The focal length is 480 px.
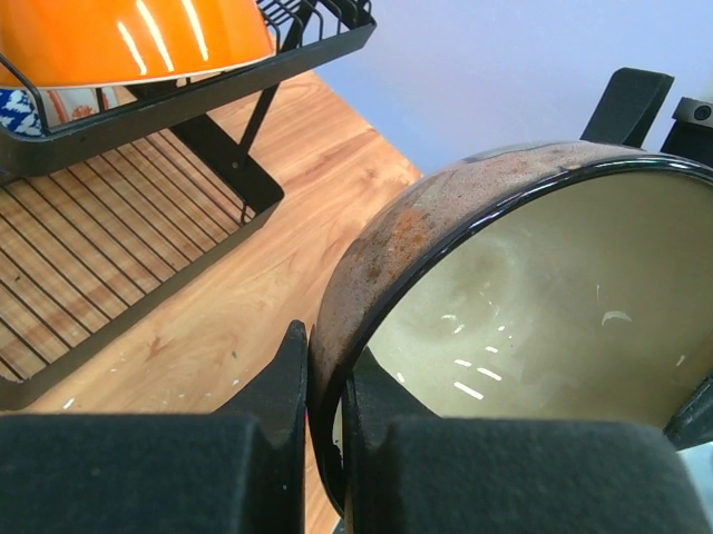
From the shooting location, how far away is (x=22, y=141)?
143mm

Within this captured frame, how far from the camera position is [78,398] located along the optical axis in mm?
327

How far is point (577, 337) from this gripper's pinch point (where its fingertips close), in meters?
0.081

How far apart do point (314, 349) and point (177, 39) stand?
0.124 metres

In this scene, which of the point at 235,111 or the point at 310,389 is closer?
the point at 310,389

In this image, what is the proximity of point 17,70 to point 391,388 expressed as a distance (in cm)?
14.5

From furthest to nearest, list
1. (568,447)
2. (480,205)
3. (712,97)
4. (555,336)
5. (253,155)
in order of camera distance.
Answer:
1. (253,155)
2. (712,97)
3. (555,336)
4. (480,205)
5. (568,447)

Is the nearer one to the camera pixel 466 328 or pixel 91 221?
pixel 466 328

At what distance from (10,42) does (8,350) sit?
24.7 cm

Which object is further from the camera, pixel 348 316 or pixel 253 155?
pixel 253 155

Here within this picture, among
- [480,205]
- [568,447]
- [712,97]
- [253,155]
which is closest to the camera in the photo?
[568,447]

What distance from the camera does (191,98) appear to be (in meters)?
0.199

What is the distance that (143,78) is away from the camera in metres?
0.159

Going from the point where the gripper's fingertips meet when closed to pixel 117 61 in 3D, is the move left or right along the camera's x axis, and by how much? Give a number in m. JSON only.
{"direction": "left", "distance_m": 0.071}

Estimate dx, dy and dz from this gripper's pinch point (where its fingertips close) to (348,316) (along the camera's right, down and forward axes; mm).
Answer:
(7, -10, -47)

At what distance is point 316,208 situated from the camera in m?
0.580

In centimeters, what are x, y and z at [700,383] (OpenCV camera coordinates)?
(10.1, 3.4, 14.6)

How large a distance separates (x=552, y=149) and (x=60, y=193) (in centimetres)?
42.5

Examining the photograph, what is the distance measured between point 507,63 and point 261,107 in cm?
40.8

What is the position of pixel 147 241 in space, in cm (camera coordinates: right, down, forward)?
(-19.1, -2.3, 42.8)

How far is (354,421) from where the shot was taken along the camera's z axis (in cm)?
7.8

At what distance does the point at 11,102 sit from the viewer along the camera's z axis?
0.311 metres

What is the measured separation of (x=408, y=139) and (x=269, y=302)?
43.5 cm

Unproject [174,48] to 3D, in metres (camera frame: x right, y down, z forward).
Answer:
(-0.063, -0.076, 0.164)

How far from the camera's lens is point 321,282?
517 millimetres

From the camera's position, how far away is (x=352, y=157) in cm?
68.1

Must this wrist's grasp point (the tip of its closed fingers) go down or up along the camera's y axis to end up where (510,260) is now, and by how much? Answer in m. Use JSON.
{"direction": "up", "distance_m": 0.022}
